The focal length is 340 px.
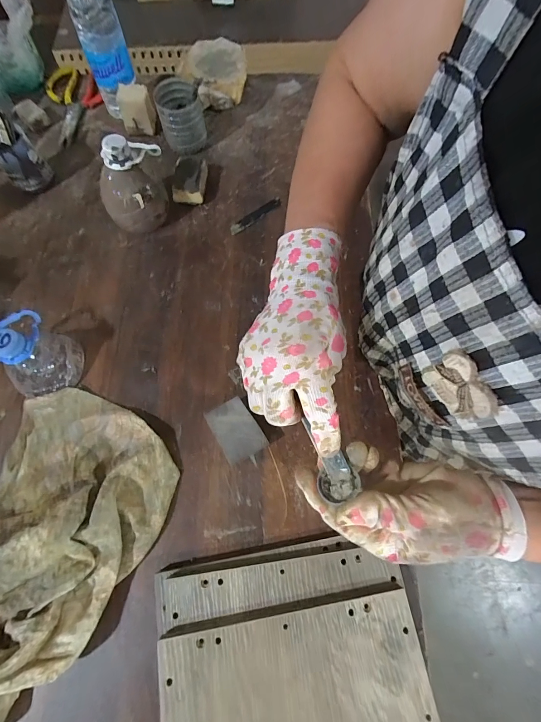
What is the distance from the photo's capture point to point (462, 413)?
0.222 m

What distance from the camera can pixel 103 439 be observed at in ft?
1.360

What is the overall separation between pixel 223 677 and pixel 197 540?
12.1 centimetres

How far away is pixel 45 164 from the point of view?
521mm

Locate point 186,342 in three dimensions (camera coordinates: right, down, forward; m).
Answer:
(-0.117, -0.026, 0.469)

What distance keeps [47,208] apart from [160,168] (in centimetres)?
19.2

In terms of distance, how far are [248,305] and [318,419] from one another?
0.966ft

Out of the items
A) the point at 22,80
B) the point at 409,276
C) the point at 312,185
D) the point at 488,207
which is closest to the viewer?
the point at 488,207

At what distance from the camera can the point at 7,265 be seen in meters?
0.497

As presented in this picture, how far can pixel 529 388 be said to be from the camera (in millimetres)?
186

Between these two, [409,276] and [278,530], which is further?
[278,530]

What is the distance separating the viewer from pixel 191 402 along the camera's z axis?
447mm

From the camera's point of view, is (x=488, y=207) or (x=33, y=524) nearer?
(x=488, y=207)

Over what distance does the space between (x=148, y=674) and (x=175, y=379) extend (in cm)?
31.3

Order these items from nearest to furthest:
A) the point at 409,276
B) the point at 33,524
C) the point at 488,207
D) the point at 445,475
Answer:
the point at 488,207 < the point at 409,276 < the point at 445,475 < the point at 33,524

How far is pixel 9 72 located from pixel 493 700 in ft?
6.023

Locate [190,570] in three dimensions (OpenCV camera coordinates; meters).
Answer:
(-0.084, 0.220, 0.352)

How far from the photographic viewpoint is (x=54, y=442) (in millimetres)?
415

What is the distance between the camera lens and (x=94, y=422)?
1.367 feet

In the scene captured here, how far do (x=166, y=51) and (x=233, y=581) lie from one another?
1454 millimetres

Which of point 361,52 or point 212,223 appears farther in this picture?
point 212,223

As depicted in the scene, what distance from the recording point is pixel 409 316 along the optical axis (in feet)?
0.786

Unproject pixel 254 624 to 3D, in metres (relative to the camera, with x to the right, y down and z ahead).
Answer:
(-0.015, 0.248, 0.317)
